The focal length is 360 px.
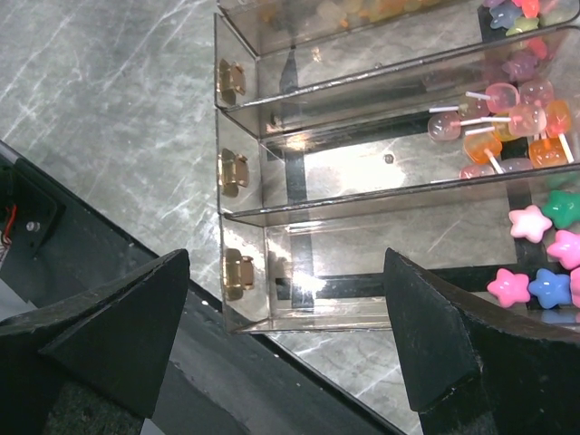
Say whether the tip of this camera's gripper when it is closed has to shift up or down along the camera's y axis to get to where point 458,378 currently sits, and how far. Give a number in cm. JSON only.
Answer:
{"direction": "down", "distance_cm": 1.8}

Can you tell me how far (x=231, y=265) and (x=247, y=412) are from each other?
4.98 inches

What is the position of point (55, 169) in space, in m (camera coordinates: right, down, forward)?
(-0.282, -0.054, 0.413)

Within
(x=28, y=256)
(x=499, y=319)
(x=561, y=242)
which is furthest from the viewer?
(x=28, y=256)

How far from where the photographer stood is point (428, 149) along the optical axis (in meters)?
0.27

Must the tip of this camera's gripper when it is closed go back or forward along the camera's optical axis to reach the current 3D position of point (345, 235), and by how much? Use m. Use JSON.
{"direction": "forward", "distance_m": 0.128}

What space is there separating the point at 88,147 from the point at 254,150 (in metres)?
0.22

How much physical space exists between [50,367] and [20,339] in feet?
0.03

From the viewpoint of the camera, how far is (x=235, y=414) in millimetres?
286

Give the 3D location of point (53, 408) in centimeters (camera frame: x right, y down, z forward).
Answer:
(-4.8, 3.8, 7.0)

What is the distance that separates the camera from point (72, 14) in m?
0.44

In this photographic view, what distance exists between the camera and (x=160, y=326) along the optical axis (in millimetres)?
119

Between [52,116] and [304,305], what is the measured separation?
388 mm

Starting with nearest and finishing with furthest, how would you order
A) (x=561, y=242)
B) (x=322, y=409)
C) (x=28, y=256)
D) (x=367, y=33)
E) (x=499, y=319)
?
(x=499, y=319) → (x=561, y=242) → (x=322, y=409) → (x=367, y=33) → (x=28, y=256)

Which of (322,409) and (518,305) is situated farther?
(322,409)

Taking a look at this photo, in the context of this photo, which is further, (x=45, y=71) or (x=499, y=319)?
(x=45, y=71)

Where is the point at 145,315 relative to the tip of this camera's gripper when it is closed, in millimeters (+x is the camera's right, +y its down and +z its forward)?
(-41, 12, -42)

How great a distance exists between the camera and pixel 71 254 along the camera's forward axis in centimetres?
37.8

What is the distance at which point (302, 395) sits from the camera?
0.888 feet

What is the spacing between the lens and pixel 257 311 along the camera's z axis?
27.4 centimetres

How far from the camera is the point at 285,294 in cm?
28.8

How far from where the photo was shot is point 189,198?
33.7 centimetres

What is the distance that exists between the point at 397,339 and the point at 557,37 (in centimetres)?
19.6

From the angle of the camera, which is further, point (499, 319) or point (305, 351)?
point (305, 351)

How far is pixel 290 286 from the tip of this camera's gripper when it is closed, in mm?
144

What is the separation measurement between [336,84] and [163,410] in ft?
0.99

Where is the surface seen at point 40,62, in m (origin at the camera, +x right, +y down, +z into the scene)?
(-0.330, -0.196, 0.452)
